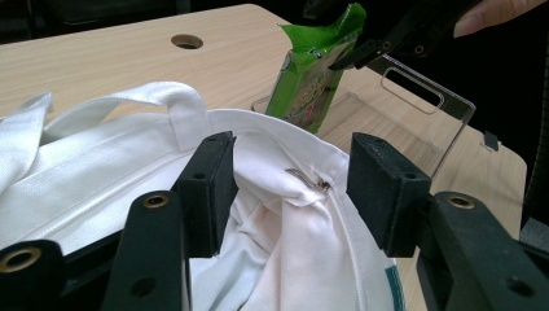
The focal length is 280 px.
Q1. Depth of the surface at x=282, y=122 from the viewer in cm? No need to be exact. Just the number.
A1. 19

Q2. What's the distance from my viewpoint to the surface at x=185, y=43 in cm? No need to be exact. Just the number.
A2. 44

Q3. Work out how far the surface at x=114, y=169 is from the camera's viewpoint. Use cm. No need to be exact. Just the number.
A3. 17

Q4. distance camera the surface at x=240, y=200
Use cm. No need to be exact. Just the number.
A4. 23

Q5. Say the depth of the surface at x=367, y=93. Use cm. No need to be exact. Just the number.
A5. 46

